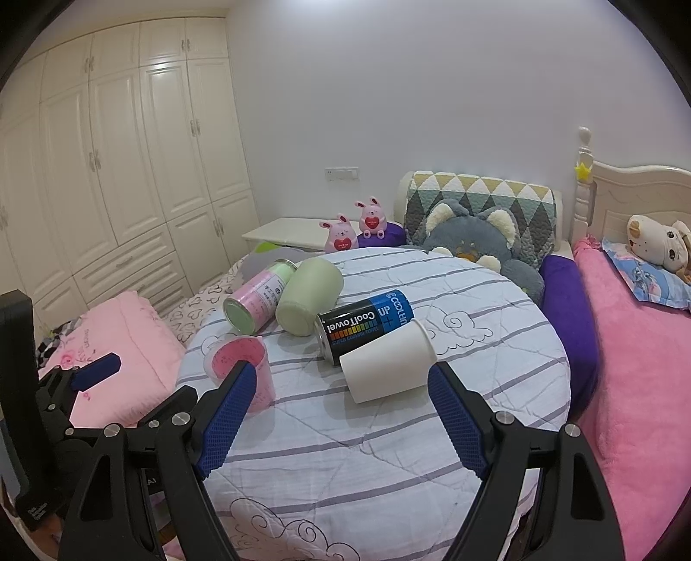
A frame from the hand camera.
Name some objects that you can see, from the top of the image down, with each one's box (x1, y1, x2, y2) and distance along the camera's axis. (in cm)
1. pink rabbit toy: [355, 197, 387, 239], 103.4 cm
2. gray plush toy: [422, 199, 544, 306], 82.4 cm
3. pink rabbit toy: [320, 214, 358, 253], 86.4 cm
4. light green cup: [276, 257, 344, 337], 36.5 cm
5. white cup: [340, 319, 437, 403], 23.7 cm
6. pink cup: [206, 336, 276, 413], 28.3 cm

